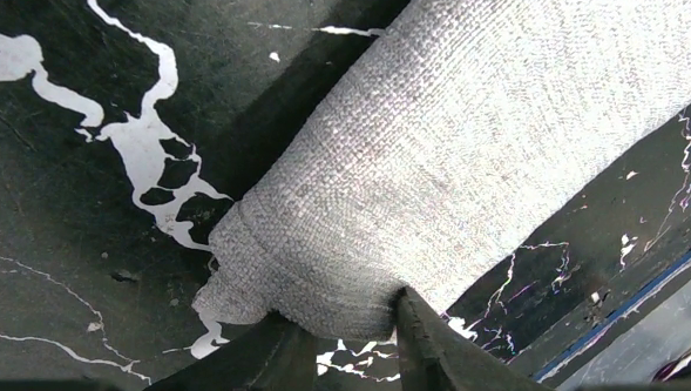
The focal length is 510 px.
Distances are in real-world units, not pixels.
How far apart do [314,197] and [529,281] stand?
0.163 meters

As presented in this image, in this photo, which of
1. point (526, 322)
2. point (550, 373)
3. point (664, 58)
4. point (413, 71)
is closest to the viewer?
point (413, 71)

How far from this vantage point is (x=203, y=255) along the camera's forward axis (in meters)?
0.121

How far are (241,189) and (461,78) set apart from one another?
0.053 meters

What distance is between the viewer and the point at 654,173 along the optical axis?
0.221 metres

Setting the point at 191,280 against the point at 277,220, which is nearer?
the point at 277,220

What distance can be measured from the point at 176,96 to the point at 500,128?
6.5 centimetres

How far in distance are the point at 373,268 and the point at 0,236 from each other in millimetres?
72

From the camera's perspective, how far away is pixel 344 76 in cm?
10.3

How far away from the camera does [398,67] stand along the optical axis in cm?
9.3

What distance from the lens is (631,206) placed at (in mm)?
231

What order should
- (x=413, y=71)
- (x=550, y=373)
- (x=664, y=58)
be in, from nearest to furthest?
(x=413, y=71) < (x=664, y=58) < (x=550, y=373)

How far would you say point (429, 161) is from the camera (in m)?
0.102

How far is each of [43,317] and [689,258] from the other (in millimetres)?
378

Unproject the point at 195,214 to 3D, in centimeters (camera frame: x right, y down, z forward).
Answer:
(-3.3, 0.4, 11.3)

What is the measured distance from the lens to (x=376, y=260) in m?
0.111

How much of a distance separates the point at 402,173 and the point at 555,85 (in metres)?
0.038

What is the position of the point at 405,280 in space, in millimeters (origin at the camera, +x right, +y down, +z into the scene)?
(15, 21, 122)

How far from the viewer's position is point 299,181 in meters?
0.097

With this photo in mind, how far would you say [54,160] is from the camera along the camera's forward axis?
0.298 feet

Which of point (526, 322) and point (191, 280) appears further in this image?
point (526, 322)

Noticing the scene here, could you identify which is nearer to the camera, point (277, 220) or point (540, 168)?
point (277, 220)

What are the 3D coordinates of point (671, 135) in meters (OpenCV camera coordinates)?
(0.136, -0.025, 0.207)
